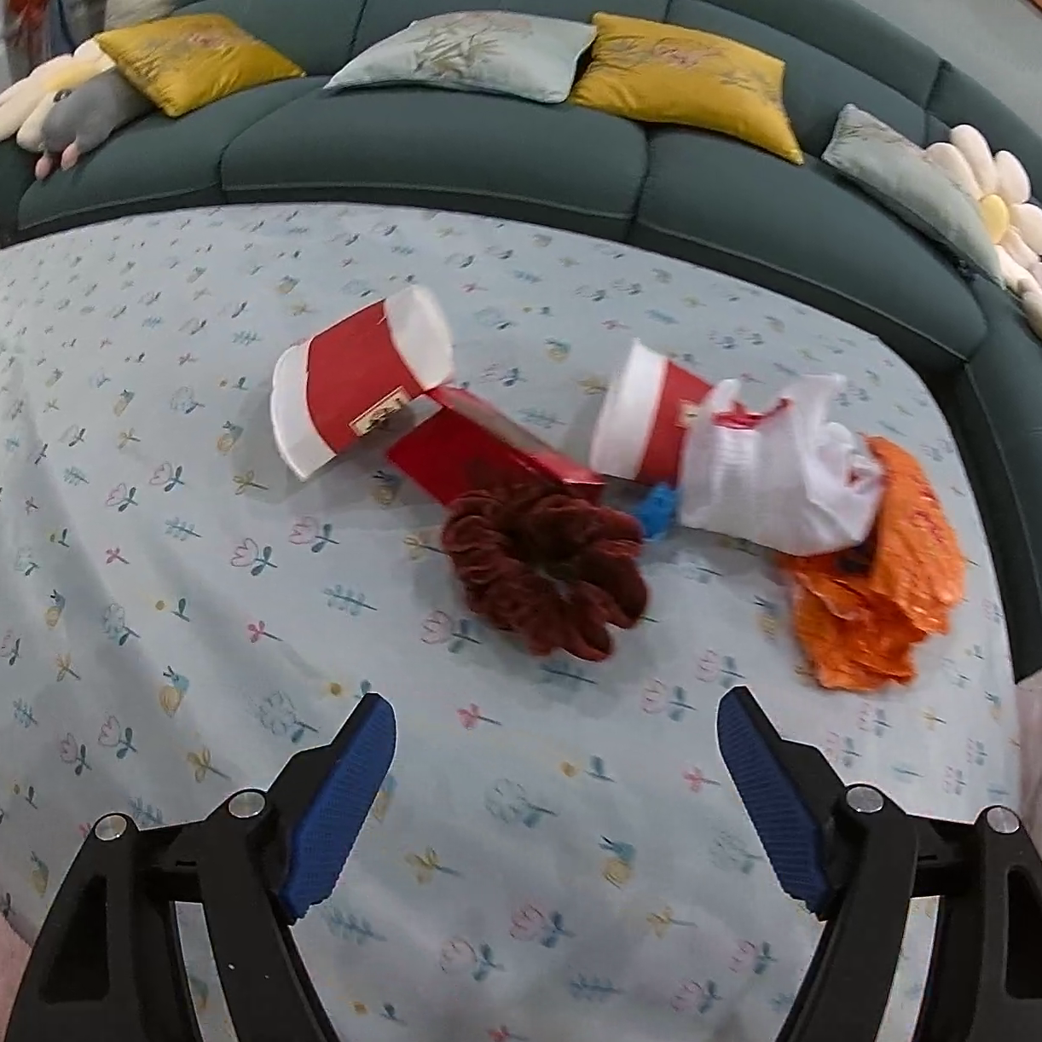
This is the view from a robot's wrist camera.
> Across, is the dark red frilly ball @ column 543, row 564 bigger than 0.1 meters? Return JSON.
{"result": false}
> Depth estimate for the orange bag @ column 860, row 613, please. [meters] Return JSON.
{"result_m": 0.223}
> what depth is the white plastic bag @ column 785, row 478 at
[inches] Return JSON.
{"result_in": 8.7}
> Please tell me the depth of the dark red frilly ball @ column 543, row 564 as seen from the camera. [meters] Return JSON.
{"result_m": 0.215}
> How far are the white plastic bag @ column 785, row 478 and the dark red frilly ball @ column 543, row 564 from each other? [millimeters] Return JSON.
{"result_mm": 116}
